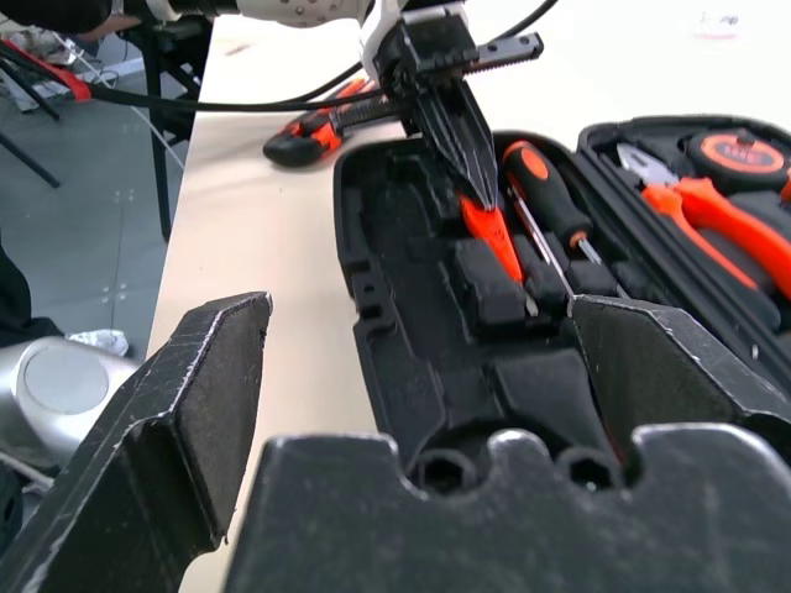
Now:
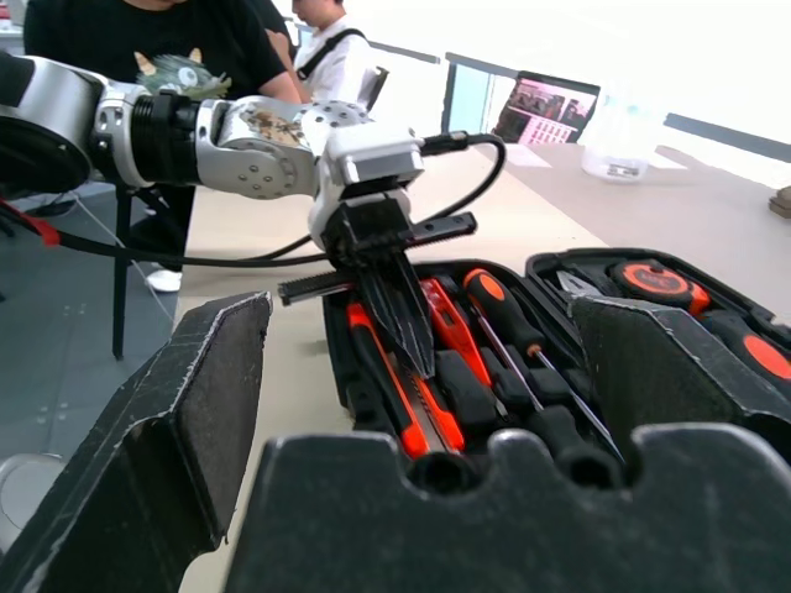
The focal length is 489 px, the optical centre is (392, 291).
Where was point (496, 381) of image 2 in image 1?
[528, 275]
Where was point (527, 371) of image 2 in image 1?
[567, 263]
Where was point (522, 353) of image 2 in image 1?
[563, 243]
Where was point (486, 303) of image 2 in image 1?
[527, 183]
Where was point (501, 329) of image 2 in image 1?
[541, 213]
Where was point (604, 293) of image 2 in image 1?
[673, 171]
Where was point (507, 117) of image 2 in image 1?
out of view
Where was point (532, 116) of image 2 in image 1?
out of view
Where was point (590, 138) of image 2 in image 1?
out of view
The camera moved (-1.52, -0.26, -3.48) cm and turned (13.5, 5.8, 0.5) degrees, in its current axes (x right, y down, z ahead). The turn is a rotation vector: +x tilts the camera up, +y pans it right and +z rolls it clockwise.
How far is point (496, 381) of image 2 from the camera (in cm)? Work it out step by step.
Match in image 1: (528, 275)
Lens distortion: small
Corrected for the turn = (528, 275) rotated by (-13.5, -5.8, -0.5) degrees = (478, 390)
Shift in x = 478 - 496 = -18 px
Pixels from centre = 478 - 392 = 86 px
Depth = (focal length · move right - pixels from centre · move ahead) / shift = (489 · (-1.52) - 86 · (-3.48)) / (-18) = (-743.28 - (-299.28)) / (-18) = -444 / (-18) = 24.7 cm
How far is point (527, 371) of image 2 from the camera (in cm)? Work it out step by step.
Match in image 1: (567, 263)
Lens distortion: small
Corrected for the turn = (567, 263) rotated by (-13.5, -5.8, -0.5) degrees = (515, 377)
Shift in x = 515 - 527 = -12 px
Pixels from centre = 515 - 392 = 123 px
Depth = (focal length · move right - pixels from centre · move ahead) / shift = (489 · (-1.52) - 123 · (-3.48)) / (-12) = (-743.28 - (-428.04)) / (-12) = -315.24 / (-12) = 26.3 cm
